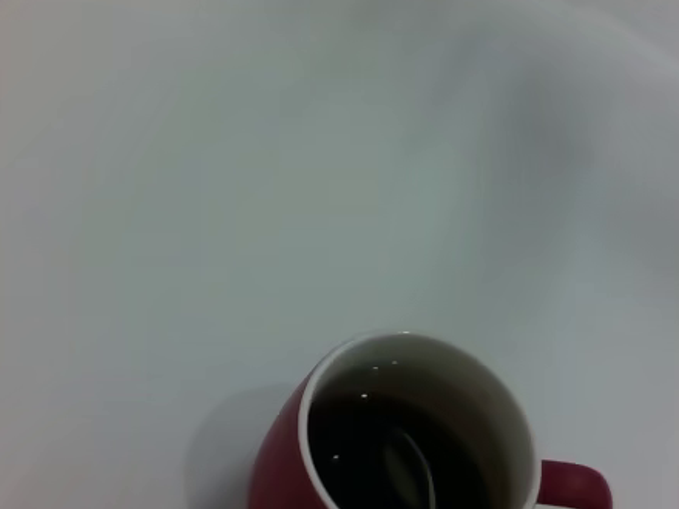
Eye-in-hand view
What distance separates the cup at (412,489) from the camera?
361 millimetres
How much farther from the camera is the spot at pixel (30,155) than the spot at pixel (486,486)?
96 millimetres
Which is nearer in depth, the spot at pixel (485,70) or the spot at pixel (577,457)?
The spot at pixel (577,457)
Not the pixel distance, the real one: how far is the cup at (412,489) from the spot at pixel (486,486)?
31 millimetres
Which sits closer to the camera, the spot at pixel (76,358) or the spot at pixel (99,158), in this frame?
The spot at pixel (76,358)
How much distance separates the camera from the spot at pixel (547,333)?
445 millimetres
What distance separates the spot at pixel (577,457) from the spot at pixel (485,70)?
236 millimetres
